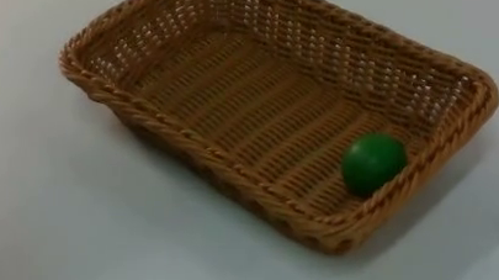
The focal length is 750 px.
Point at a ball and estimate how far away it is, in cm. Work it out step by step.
Location: (375, 162)
Edge pixels: (344, 182), (398, 140)
Span in pixels = sqrt((398 - 344)^2 + (182 - 140)^2) = 68 px
Real span: about 4.5 cm
Distance from the camera = focal length * real span / span in pixels = 750 * 4.5 / 68 = 49.6 cm
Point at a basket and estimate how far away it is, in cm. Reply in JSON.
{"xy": [190, 147], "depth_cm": 50.7}
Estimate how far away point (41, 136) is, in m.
0.602
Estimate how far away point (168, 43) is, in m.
0.644
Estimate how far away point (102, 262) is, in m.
0.512
